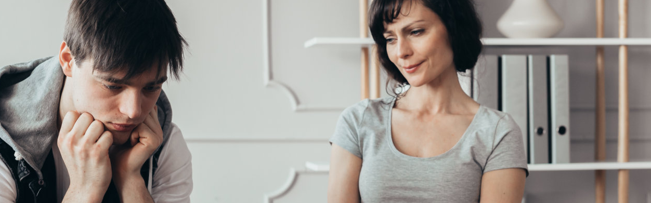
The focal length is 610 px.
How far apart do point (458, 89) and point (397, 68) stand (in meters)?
0.16

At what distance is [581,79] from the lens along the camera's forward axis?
2.25 m

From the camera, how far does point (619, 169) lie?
2.09 m

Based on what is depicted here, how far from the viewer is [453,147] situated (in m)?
1.32

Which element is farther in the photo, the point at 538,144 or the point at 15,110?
the point at 538,144

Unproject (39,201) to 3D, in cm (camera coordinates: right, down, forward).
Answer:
(-54, 19, 119)

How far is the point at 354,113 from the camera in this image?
1430 millimetres

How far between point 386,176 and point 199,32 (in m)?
1.10

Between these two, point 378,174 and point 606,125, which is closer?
point 378,174

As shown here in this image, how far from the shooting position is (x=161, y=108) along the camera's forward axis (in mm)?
1390

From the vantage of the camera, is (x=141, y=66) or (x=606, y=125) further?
(x=606, y=125)

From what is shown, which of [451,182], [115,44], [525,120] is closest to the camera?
[115,44]

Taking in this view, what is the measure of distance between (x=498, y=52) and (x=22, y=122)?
5.12 feet

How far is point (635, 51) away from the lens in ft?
7.42

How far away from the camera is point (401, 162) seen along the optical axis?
133 cm

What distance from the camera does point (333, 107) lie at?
2216mm

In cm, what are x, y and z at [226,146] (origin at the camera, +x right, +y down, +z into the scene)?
(-35, 16, 220)

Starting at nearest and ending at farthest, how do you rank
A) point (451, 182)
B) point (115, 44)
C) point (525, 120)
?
point (115, 44), point (451, 182), point (525, 120)

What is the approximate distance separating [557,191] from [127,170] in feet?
5.39

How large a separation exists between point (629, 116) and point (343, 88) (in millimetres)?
1086

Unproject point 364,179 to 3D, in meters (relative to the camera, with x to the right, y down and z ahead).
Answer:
(0.09, 0.17, 1.35)

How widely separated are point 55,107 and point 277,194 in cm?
112

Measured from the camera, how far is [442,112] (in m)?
1.41
